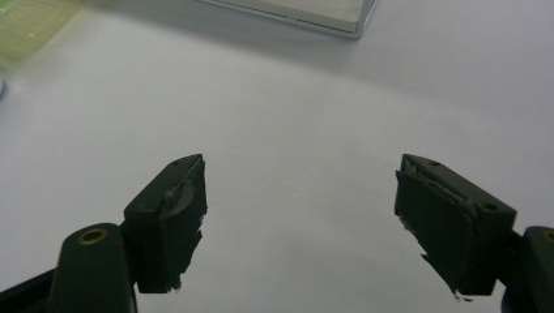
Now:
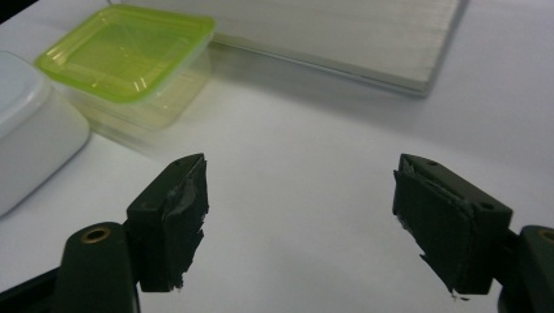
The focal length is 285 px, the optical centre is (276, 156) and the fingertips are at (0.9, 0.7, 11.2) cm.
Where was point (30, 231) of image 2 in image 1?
out of view
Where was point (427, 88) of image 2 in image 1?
[358, 28]
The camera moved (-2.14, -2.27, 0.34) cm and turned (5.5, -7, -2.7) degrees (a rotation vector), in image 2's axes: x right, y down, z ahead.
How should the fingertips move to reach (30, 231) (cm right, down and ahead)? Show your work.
Same point in image 1: out of view, so can't triangulate
Depth: about 22.0 cm
Right of the camera: about -19.2 cm
Down from the camera: about 5.9 cm
From the fingertips = (right, down, depth) - fingertips = (-19.2, 5.9, 22.0) - (0.9, 0.7, 11.2) = (-20.1, 5.2, 10.8) cm
Would the fingertips close on that exact spot? no
